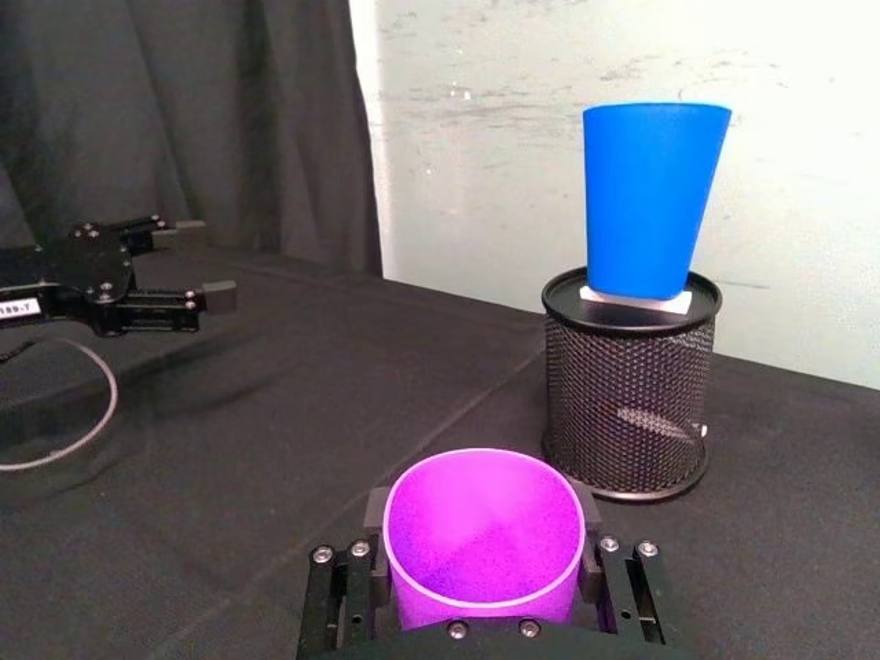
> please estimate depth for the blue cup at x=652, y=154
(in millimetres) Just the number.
222
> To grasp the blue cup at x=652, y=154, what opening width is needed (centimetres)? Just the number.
5.0
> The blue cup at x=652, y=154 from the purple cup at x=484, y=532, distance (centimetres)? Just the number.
16.3
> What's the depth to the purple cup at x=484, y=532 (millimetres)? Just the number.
167
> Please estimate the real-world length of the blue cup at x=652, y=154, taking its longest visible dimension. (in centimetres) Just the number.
8.2
